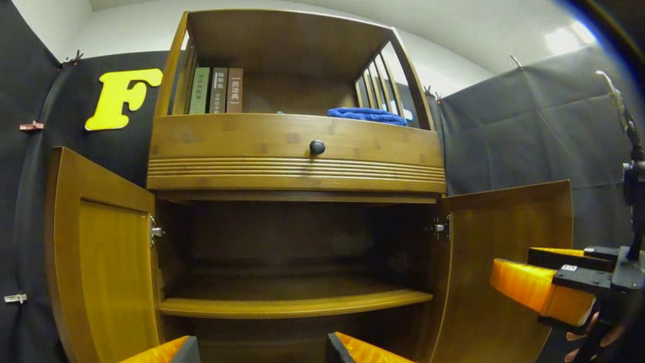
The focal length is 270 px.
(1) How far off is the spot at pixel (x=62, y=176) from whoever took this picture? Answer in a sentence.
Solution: Seen from the camera, the spot at pixel (x=62, y=176) lies at a depth of 10.6 cm.
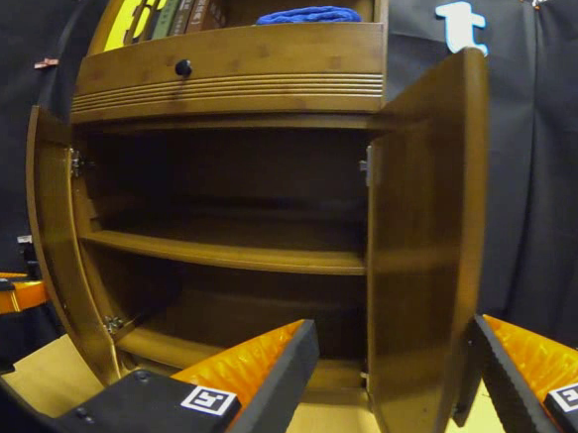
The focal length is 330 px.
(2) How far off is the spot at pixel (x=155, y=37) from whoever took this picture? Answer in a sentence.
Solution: Seen from the camera, the spot at pixel (x=155, y=37) lies at a depth of 58.4 cm.
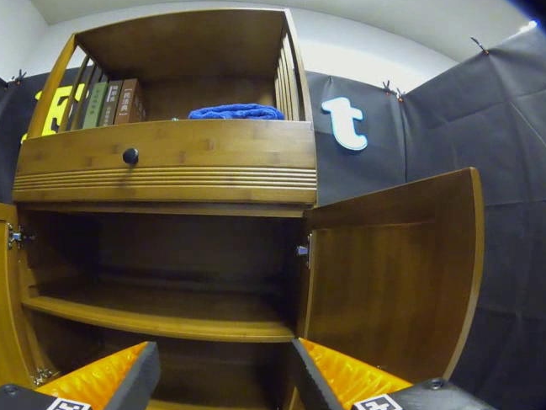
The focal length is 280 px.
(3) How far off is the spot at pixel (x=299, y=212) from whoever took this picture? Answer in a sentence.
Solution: Seen from the camera, the spot at pixel (x=299, y=212) lies at a depth of 40.7 cm.
